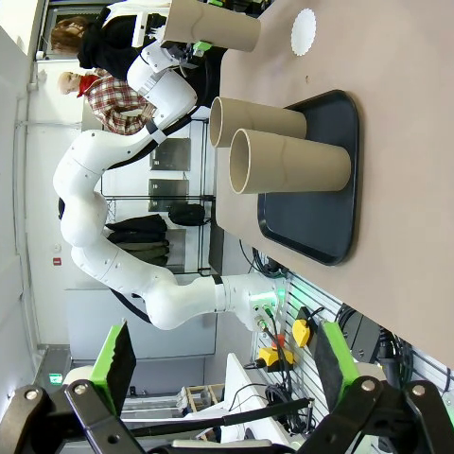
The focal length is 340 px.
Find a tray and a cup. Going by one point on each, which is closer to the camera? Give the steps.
Tray: at (311, 222), depth ~ 56.4 cm
Cup: at (267, 163), depth ~ 40.7 cm
Compare the depths: 40.7 < 56.4
Answer: cup
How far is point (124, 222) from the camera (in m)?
3.96
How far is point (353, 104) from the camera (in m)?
0.42
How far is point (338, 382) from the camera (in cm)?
10.4
